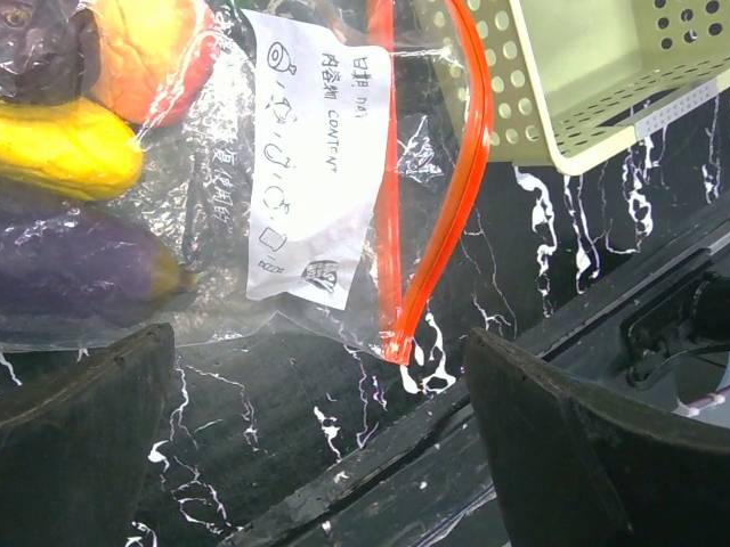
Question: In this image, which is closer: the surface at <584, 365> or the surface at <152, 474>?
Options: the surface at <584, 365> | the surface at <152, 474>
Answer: the surface at <152, 474>

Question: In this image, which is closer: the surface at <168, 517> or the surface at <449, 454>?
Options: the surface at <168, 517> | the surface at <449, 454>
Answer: the surface at <168, 517>

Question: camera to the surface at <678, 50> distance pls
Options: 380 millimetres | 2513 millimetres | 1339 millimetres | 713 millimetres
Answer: 380 millimetres

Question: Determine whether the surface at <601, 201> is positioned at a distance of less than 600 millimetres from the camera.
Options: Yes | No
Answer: Yes

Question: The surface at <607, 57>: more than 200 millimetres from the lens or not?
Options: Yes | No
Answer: Yes

